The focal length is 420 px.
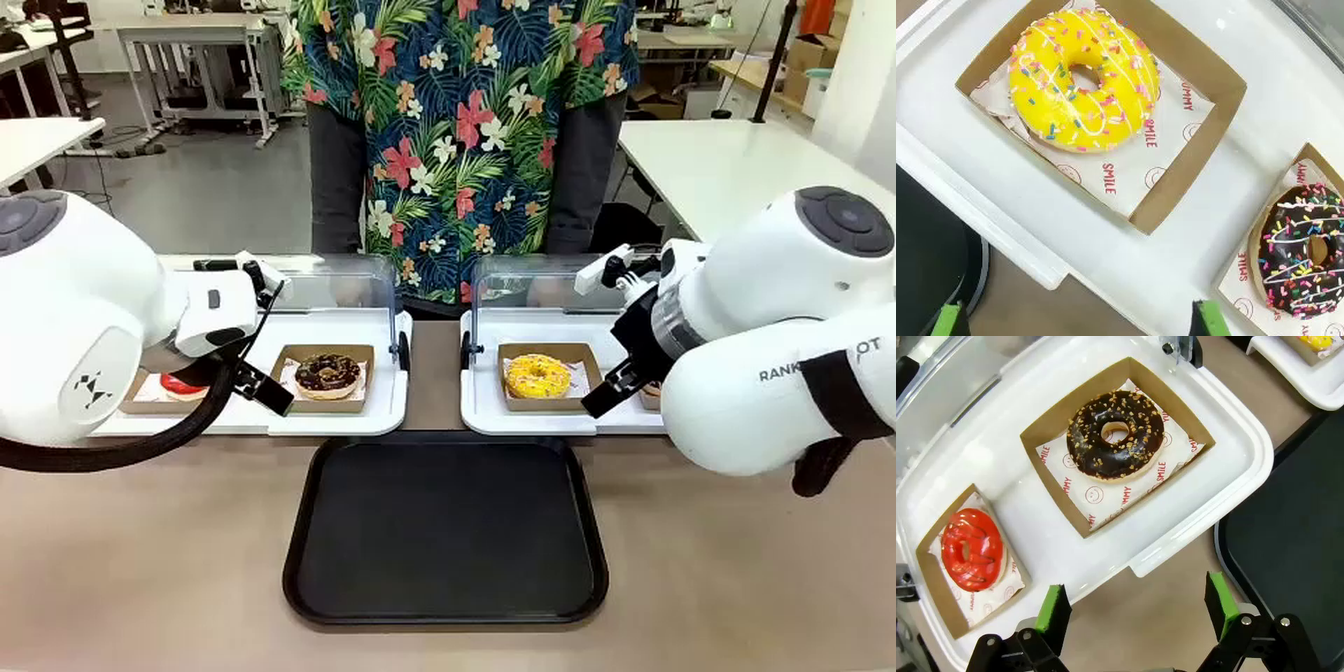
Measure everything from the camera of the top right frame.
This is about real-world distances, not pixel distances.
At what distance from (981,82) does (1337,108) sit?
29.7 cm

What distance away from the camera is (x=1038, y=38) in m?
0.230

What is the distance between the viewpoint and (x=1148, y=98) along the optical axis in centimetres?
24.6

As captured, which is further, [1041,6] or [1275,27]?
[1275,27]

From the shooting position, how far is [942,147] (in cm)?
23.4

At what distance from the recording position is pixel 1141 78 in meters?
0.244

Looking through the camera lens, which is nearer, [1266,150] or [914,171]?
[914,171]

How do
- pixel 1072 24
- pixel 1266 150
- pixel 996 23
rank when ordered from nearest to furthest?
pixel 1072 24
pixel 996 23
pixel 1266 150

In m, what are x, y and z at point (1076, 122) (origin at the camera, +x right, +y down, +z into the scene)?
(-0.024, -0.025, 0.229)

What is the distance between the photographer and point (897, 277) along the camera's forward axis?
0.217 m

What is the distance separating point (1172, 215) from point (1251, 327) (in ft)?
0.326

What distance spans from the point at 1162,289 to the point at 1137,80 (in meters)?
0.131

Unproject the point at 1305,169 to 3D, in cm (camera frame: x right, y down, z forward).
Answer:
(13.7, 0.0, 28.6)

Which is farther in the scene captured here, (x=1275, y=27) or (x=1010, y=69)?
(x=1275, y=27)

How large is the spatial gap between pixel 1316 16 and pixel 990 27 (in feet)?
0.868

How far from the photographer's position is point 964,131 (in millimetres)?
241

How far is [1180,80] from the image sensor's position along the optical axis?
290mm

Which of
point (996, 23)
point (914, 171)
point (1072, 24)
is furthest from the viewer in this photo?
point (996, 23)

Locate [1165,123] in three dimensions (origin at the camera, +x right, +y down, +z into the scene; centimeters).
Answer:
(3.1, -3.0, 28.1)

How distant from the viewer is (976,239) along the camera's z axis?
231 mm

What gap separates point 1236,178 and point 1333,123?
0.122m

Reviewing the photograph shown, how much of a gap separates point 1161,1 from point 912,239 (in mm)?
247

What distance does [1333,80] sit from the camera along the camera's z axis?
0.339 metres
